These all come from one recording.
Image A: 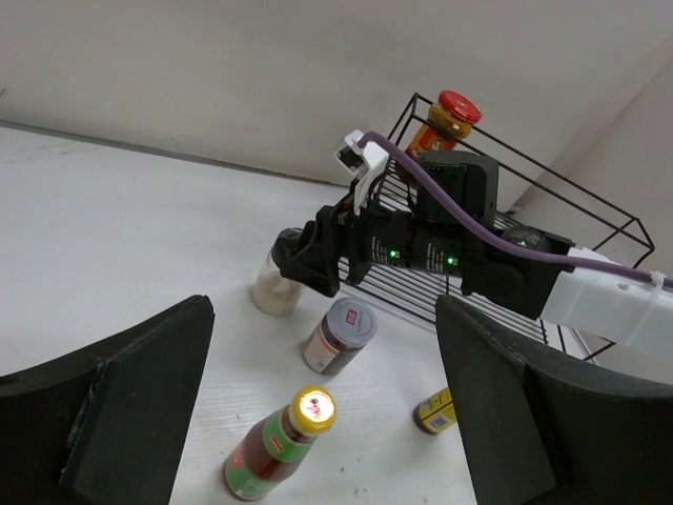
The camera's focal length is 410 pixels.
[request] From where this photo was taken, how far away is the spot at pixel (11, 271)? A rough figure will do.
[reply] 437mm
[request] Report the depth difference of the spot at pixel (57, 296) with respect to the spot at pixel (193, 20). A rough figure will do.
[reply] -92mm
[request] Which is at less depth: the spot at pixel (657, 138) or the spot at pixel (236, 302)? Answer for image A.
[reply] the spot at pixel (236, 302)
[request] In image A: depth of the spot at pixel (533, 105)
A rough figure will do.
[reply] 803mm
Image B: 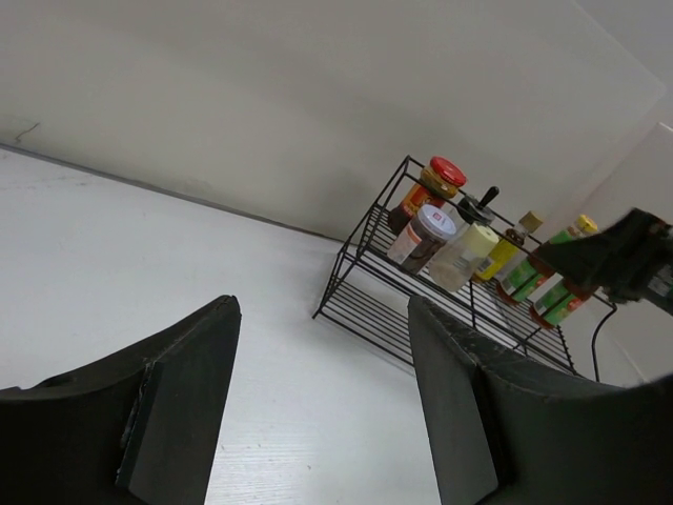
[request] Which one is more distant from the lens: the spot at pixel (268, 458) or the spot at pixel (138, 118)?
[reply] the spot at pixel (138, 118)
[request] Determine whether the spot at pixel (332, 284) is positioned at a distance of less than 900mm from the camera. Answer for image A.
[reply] yes
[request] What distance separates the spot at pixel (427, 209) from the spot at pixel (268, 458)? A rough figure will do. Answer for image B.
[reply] 376mm
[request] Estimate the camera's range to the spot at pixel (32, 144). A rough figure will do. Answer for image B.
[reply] 619mm
